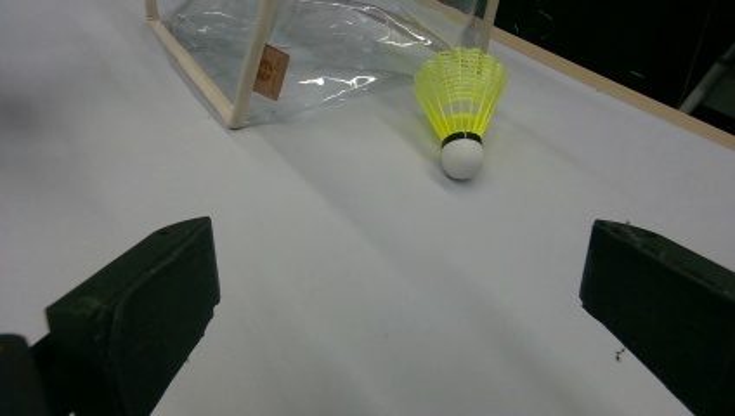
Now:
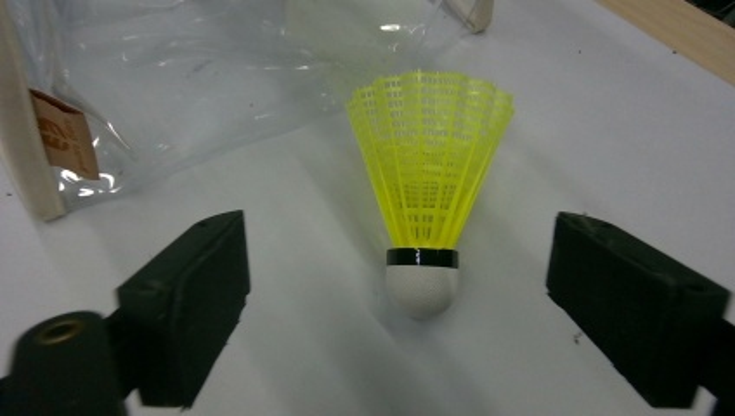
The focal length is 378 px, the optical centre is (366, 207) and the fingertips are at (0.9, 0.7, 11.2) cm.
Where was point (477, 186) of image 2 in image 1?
[491, 108]
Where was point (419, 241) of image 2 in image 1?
[461, 129]
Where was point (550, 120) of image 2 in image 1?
[527, 111]
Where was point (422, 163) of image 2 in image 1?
[462, 91]
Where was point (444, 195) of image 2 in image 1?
[474, 106]
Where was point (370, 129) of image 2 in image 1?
[431, 81]
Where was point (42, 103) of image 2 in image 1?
[270, 50]
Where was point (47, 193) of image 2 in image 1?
[244, 108]
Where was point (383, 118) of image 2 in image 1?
[440, 72]
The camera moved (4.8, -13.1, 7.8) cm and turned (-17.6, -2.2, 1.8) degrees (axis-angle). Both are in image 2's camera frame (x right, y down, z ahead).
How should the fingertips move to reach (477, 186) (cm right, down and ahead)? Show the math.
Match in image 1: (491, 108)
Lens distortion: small
Without the rotation = (491, 108) rotated by (17.6, 2.2, -1.8) degrees = (522, -40)
Disparity in y = -40 - 186 = -226 px
Pixels from centre = -40 - 207 = -247 px
Depth = (focal length * move down - pixels from centre * move ahead) / disparity = (378 * (-13.1) - (-247) * 7.8) / (-226) = (-4951.8 - (-1926.6)) / (-226) = -3025.2 / (-226) = 13.4 cm
Right of the camera = (x - centre x) * depth / focal length = (477 - 366) * 13.4 / 378 = 3.9 cm
Down from the camera = (y - centre y) * depth / focal length = (186 - 207) * 13.4 / 378 = -0.7 cm
From the fingertips = (right, down, depth) - fingertips = (3.9, -0.7, 13.4) - (0.9, 0.7, 11.2) = (3.0, -1.4, 2.2) cm
Between the fingers? no
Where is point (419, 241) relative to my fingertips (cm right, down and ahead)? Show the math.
Match in image 1: (461, 129)
Lens distortion: small
Without the rotation = (461, 129) rotated by (17.6, 2.2, -1.8) degrees = (485, -10)
Disparity in y = -10 - 241 = -251 px
Pixels from centre = -10 - 207 = -217 px
Depth = (focal length * move down - pixels from centre * move ahead) / disparity = (378 * (-13.1) - (-217) * 7.8) / (-251) = (-4951.8 - (-1692.6)) / (-251) = -3259.2 / (-251) = 13.0 cm
Right of the camera = (x - centre x) * depth / focal length = (419 - 366) * 13.0 / 378 = 1.8 cm
Down from the camera = (y - centre y) * depth / focal length = (241 - 207) * 13.0 / 378 = 1.2 cm
From the fingertips = (right, down, depth) - fingertips = (1.8, 1.2, 13.0) - (0.9, 0.7, 11.2) = (0.9, 0.5, 1.8) cm
Between the fingers? no
